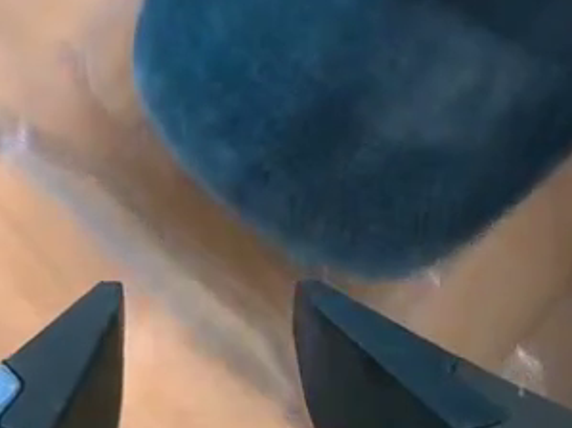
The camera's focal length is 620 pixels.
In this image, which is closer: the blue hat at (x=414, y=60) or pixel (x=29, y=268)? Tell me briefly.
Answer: The blue hat at (x=414, y=60) is the nearer one.
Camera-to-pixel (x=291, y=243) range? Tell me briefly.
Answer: Pixel (x=291, y=243) sits about 0.182 meters away.
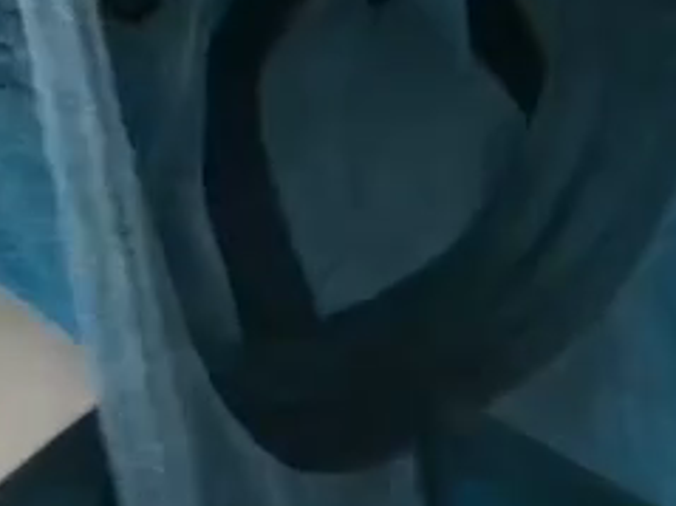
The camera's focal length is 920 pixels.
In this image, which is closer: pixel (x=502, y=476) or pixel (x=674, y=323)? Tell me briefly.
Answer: Pixel (x=502, y=476) is the nearer one.
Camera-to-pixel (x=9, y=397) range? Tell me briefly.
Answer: Pixel (x=9, y=397) sits about 0.135 meters away.
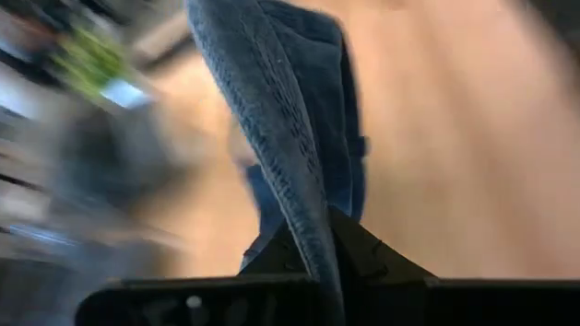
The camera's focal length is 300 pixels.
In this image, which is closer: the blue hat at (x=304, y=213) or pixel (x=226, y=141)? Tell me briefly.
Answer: The blue hat at (x=304, y=213) is the nearer one.
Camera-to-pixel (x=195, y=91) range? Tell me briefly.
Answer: Pixel (x=195, y=91) sits about 0.567 meters away.
